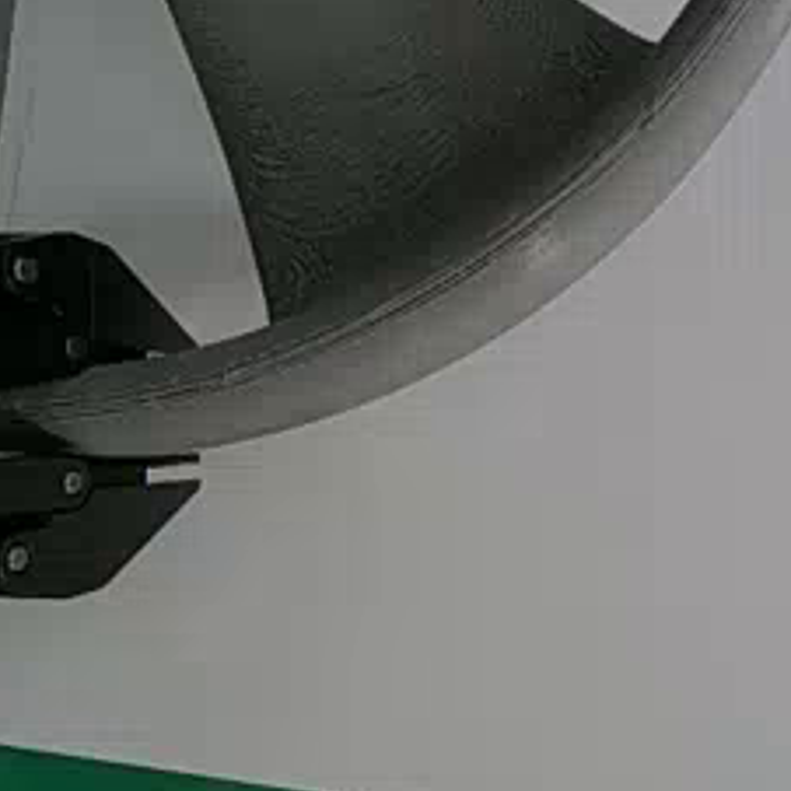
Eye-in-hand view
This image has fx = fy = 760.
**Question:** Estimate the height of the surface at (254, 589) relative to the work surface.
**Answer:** approximately 0.000 m

